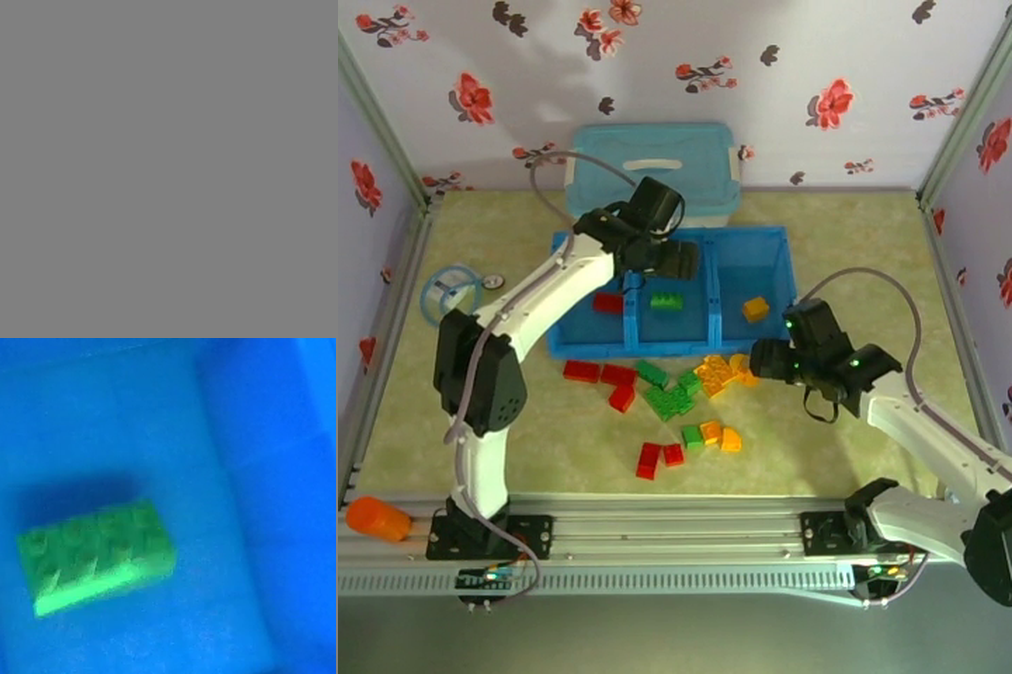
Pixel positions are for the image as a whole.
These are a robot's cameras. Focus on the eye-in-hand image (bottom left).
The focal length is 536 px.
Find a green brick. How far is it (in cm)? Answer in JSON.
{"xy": [97, 554], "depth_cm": 22.5}
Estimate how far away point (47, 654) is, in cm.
25.2
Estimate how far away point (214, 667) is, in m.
0.260
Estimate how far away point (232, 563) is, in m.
0.267
